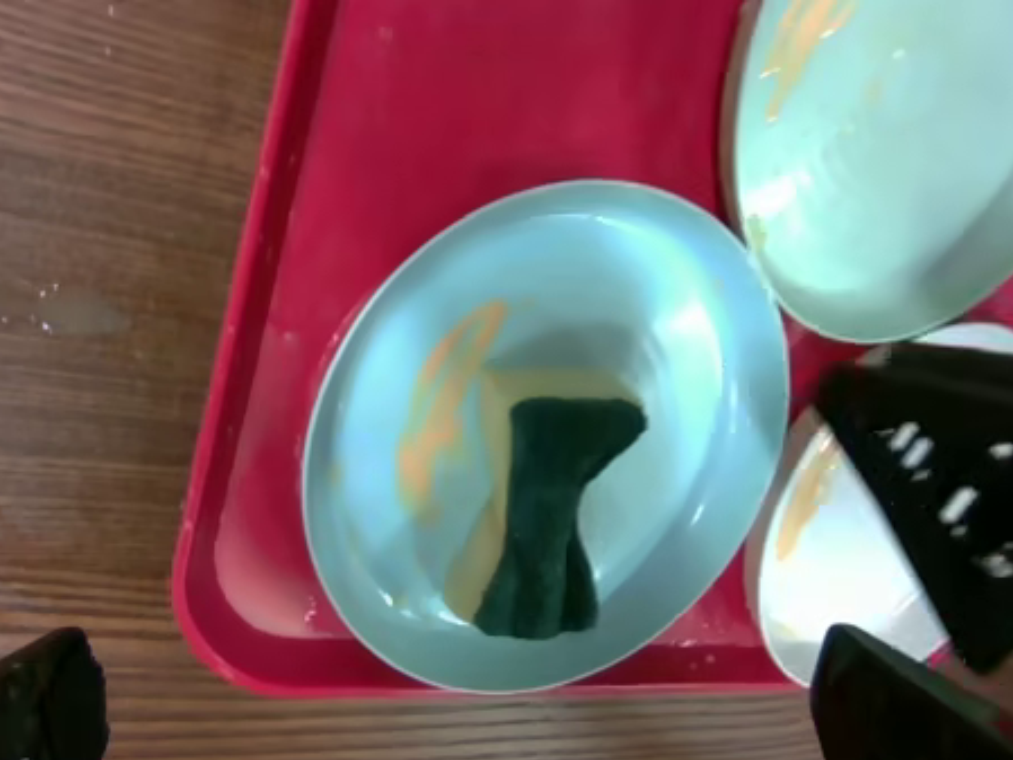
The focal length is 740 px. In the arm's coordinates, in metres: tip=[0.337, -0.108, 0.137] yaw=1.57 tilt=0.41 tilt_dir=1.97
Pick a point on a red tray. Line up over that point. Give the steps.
Red tray: pixel (454, 102)
Going straight down, the gripper lands at: (282, 387)
Gap right in the picture: about 0.054 m
Gap up in the picture: about 0.083 m
Picture right, in the arm's axes = (cos(yaw), sin(yaw)) = (cos(1.57), sin(1.57)) = (0.001, 1.000)
Picture up, in the arm's axes = (-sin(yaw), cos(yaw)) = (-1.000, 0.001)
Move = gap right * picture right + gap up * picture up = 0.054 * (0.001, 1.000) + 0.083 * (-1.000, 0.001) = (-0.083, 0.054) m
Target = tip + move = (0.337, -0.108) + (-0.083, 0.054) = (0.254, -0.054) m
Length of the move = sqrt((-0.083)^2 + 0.054^2) = 0.099 m
Lined up already (within 0.02 m)? 0.099 >= 0.02, so no
